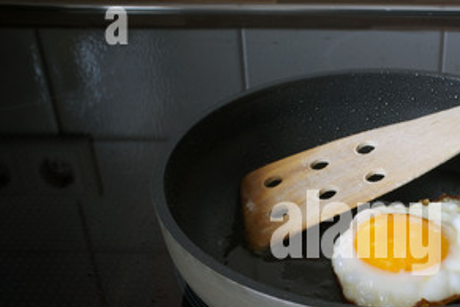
Tell me the actual length of the egg yolk @ <400, 242>. Use centimeters. A rough figure will do. Format: JSON
=> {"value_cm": 5}
How far into the scene is the fried egg, counting from the camera, in centimeters? A rough figure will do. Format: JSON
=> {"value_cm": 56}
